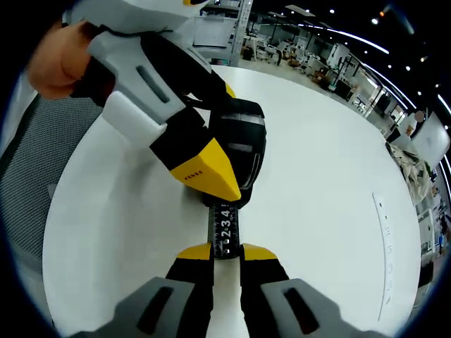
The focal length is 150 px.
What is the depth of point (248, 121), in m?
0.098
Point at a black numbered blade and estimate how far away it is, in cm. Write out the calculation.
Pixel: (223, 220)
Edge pixels: (211, 231), (238, 230)
Apparent size = √((238 - 211)² + (231 - 230)²) = 27 px
Real size ≈ 2.2 cm
Depth = focal length · real size / apparent size = 150 · 2.2 / 27 = 12.2 cm
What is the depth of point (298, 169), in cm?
19.3
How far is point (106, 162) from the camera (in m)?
0.152
